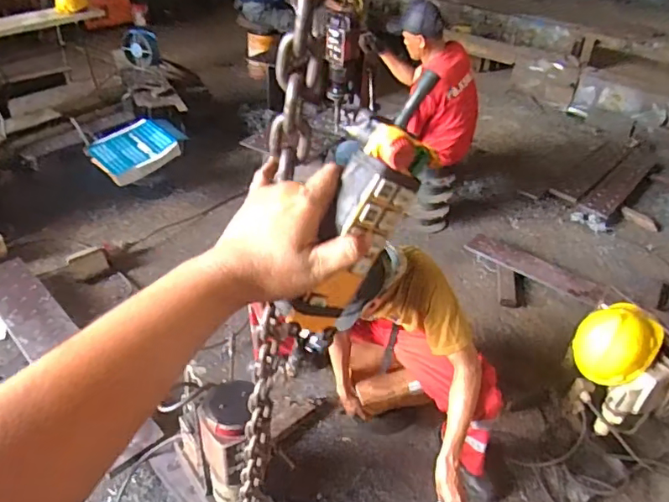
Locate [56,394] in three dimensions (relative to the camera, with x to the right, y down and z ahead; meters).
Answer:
(-0.156, 0.080, 0.302)

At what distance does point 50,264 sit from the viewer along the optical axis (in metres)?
2.557

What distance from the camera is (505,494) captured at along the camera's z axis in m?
1.831

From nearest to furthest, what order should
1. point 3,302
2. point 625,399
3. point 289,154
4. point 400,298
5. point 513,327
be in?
point 289,154
point 400,298
point 625,399
point 3,302
point 513,327

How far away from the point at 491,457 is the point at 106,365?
186.7cm

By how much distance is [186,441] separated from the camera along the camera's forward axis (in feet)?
5.317

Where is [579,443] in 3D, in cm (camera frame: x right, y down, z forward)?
(85.3, 67.0, 183.4)

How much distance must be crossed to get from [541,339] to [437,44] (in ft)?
4.900

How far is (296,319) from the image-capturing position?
0.442 metres

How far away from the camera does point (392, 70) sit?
110.67 inches

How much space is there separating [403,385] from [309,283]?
152.4cm

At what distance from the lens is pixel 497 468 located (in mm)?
1889

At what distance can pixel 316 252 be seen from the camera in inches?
15.74

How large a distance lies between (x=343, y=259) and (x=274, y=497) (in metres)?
1.578

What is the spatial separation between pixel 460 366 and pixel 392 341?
39.9 cm

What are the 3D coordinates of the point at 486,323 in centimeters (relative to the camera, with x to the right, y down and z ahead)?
(74.3, 35.4, 258.4)

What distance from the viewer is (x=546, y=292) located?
8.805ft

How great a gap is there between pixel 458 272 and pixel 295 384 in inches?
43.73

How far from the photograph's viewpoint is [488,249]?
2.871 metres

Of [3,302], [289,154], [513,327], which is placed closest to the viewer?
[289,154]

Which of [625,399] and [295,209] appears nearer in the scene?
[295,209]

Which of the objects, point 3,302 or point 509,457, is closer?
point 509,457

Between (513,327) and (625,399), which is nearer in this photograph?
(625,399)
